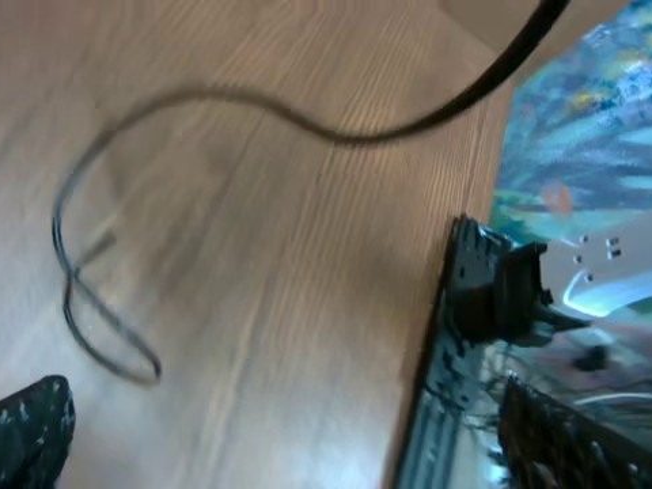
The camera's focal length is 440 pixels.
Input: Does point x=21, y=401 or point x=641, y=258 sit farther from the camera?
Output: Point x=641, y=258.
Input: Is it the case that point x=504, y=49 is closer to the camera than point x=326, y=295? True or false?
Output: False.
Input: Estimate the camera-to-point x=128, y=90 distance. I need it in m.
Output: 0.454 metres.
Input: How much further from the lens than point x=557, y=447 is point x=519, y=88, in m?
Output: 0.824 metres.
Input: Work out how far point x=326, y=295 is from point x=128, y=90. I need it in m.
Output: 0.307 metres.
